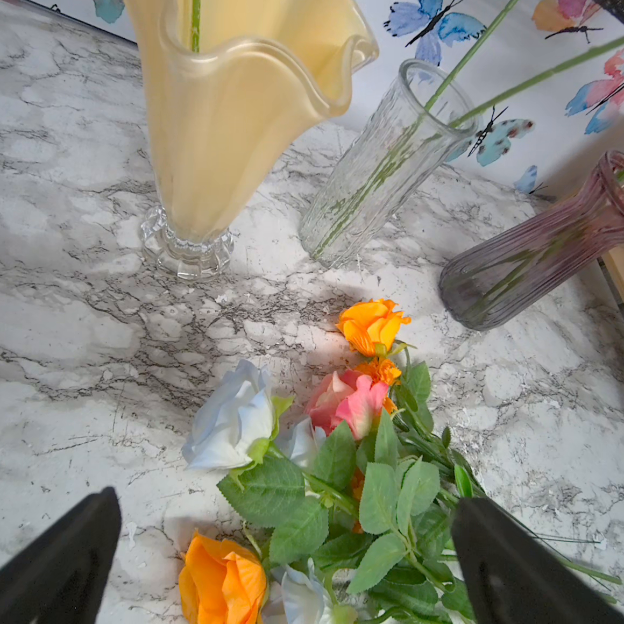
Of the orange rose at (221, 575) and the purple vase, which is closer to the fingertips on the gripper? orange rose
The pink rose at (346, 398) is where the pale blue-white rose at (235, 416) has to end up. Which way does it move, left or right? right
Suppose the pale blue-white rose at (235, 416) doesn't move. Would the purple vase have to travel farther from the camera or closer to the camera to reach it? closer
